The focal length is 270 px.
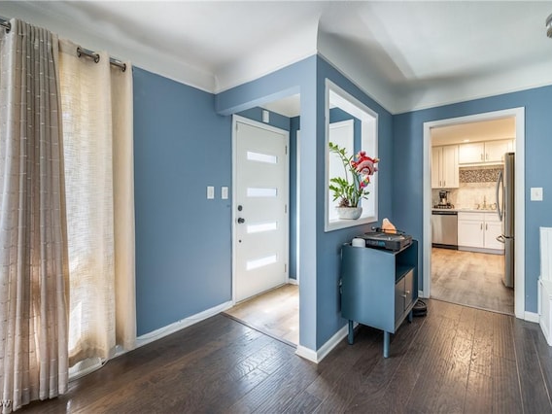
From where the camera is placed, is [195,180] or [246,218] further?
[246,218]

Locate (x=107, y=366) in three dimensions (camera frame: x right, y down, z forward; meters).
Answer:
(-1.23, 1.17, 1.94)

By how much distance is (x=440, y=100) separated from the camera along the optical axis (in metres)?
3.26

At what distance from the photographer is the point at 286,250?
3819 millimetres

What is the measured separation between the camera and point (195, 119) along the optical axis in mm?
2619

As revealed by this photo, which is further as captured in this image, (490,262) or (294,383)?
(490,262)

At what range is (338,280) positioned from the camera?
235 cm

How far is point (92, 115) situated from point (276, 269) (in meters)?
2.69

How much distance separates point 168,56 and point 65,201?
151 cm

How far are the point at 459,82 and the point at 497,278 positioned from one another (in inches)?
116

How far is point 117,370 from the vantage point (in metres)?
1.90

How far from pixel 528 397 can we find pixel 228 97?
316 cm

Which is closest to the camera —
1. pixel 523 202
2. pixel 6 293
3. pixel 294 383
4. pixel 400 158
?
pixel 6 293

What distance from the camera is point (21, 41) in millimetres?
1498

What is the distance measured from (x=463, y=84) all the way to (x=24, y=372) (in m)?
4.52

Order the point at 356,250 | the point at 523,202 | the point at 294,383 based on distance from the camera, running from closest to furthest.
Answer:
1. the point at 294,383
2. the point at 356,250
3. the point at 523,202

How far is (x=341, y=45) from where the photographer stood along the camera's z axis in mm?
2260

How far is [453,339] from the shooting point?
2.39m

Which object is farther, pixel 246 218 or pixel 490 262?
pixel 490 262

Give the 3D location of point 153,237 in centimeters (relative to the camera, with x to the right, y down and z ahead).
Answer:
(-106, 26, 229)

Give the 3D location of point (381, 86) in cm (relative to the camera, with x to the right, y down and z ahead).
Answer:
(117, -136, 308)

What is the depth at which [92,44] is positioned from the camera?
195 cm

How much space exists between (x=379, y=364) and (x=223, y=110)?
2.61 m
